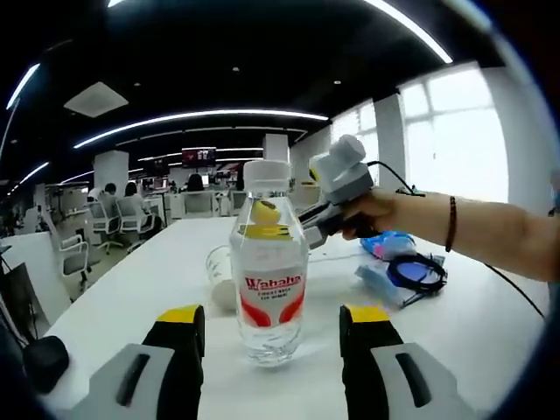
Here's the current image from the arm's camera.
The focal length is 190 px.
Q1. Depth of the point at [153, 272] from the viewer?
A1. 310 mm.

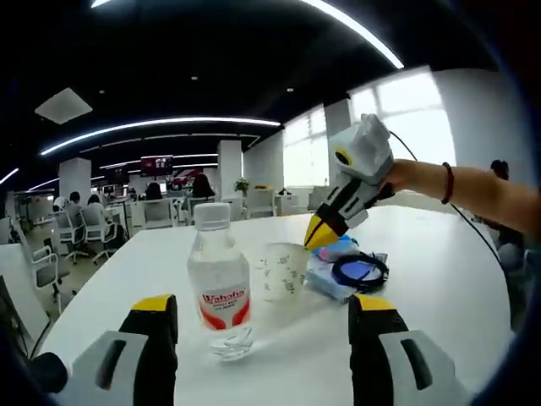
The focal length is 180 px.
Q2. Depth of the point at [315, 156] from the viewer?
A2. 3854 mm.

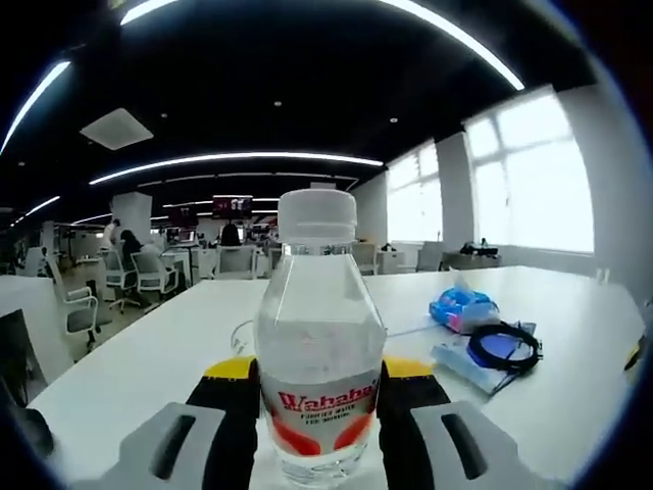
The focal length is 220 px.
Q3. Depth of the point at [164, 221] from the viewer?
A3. 4336 mm.

